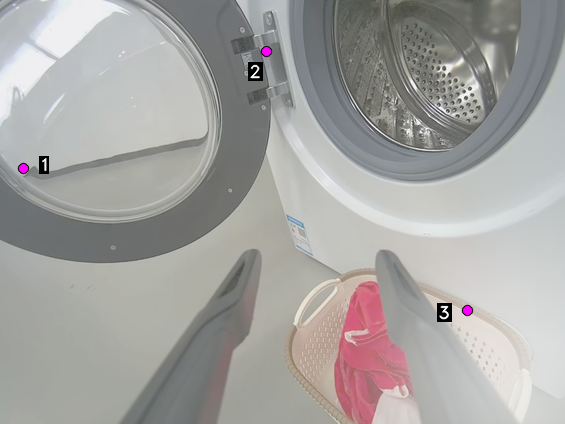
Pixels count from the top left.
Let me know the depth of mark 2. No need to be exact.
46 centimetres

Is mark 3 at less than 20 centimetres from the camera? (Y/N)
N

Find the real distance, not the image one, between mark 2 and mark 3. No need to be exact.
50 centimetres

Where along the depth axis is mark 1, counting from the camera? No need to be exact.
39 centimetres

